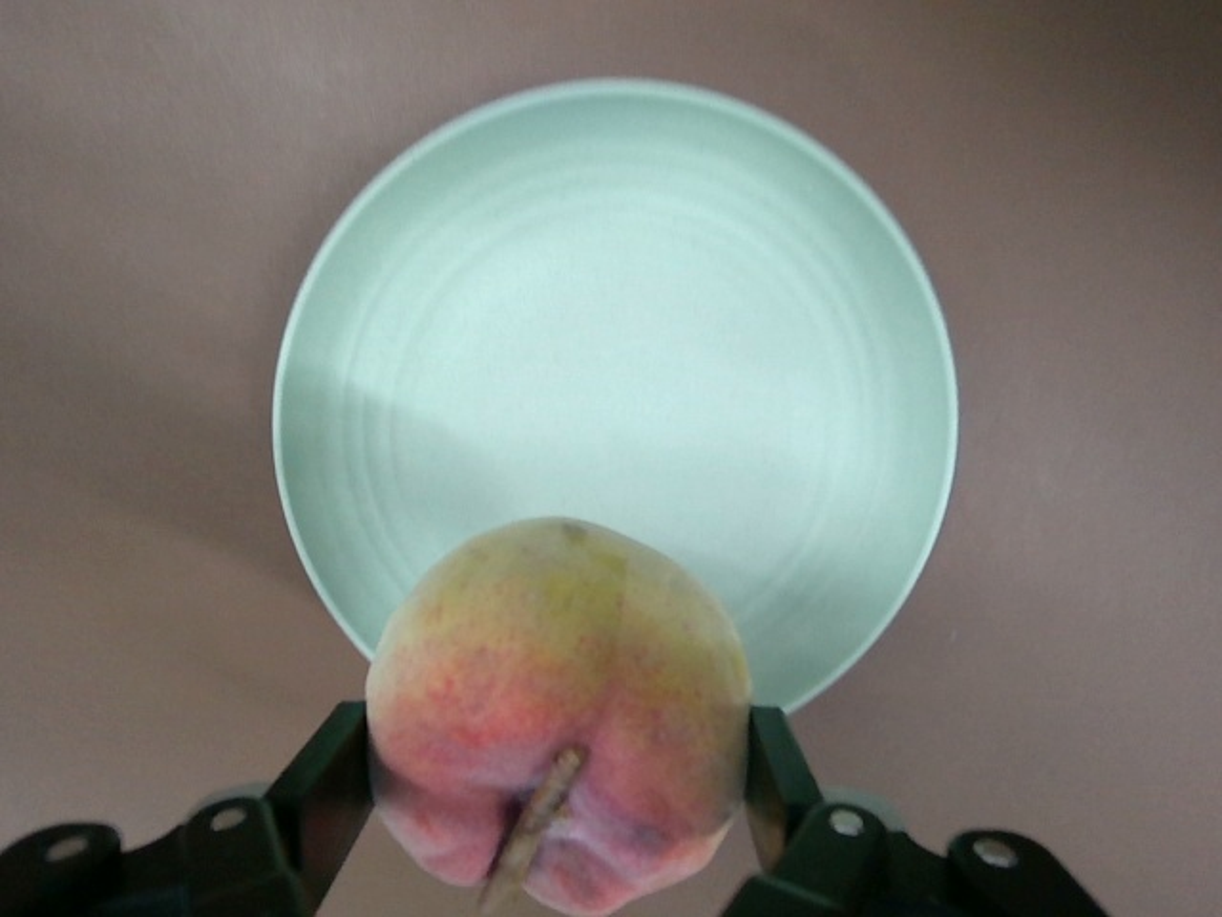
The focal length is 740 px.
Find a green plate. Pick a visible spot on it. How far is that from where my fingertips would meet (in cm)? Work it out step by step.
Where the fingertips would meet: at (567, 730), depth ≈ 16.4 cm
Green plate: at (617, 304), depth ≈ 25.9 cm
Ahead = object depth - fingertip depth = 25.9 - 16.4 = 9.5 cm
Right of the fingertips ≈ 1.1 cm
Down from the fingertips ≈ -11.5 cm
Distance = √(ahead² + right² + down²) = √(9.5² + 1.1² + (-11.5)²) = 15.0 cm
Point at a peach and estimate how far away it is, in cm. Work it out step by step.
Location: (558, 688)
Edges: (367, 703), (745, 728)
Span in pixels = √((745 - 367)² + (728 - 703)²) = 379 px
Actual span ≈ 7.4 cm
Distance from the camera = focal length × actual span / span in pixels = 740 × 7.4 / 379 = 14.4 cm
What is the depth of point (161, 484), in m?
0.267
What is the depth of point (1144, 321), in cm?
27.5
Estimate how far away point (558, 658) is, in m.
0.134
